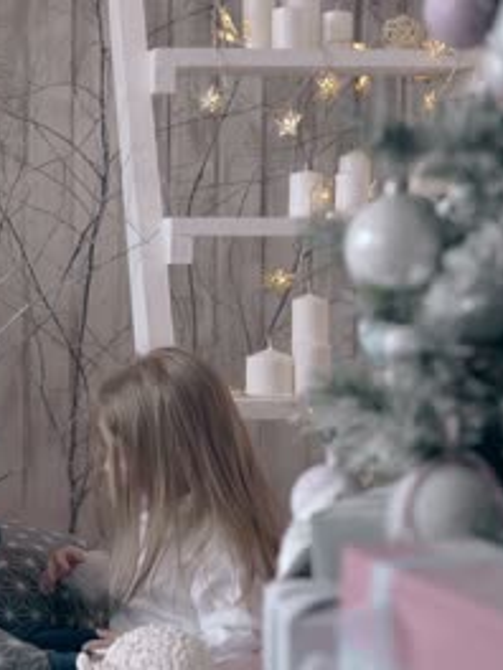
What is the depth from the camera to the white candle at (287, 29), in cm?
325.2
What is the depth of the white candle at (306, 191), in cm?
319.3
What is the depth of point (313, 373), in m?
3.193
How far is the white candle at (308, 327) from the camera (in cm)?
320.1
